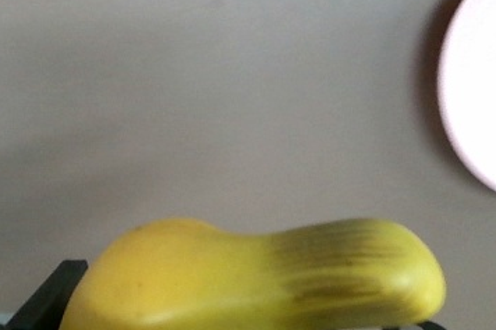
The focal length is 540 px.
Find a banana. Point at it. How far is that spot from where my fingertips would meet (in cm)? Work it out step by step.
Where the fingertips would meet: at (141, 283), depth ~ 16.4 cm
Banana: at (184, 304), depth ~ 10.8 cm
Ahead = object depth - fingertip depth = 10.8 - 16.4 = -5.6 cm
Right of the fingertips ~ 1.2 cm
Down from the fingertips ~ -1.6 cm
Total distance = sqrt(ahead**2 + right**2 + down**2) = sqrt((-5.6)**2 + 1.2**2 + (-1.6)**2) = 5.9 cm
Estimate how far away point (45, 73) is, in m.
0.379
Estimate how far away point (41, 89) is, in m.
0.381
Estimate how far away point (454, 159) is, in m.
0.401
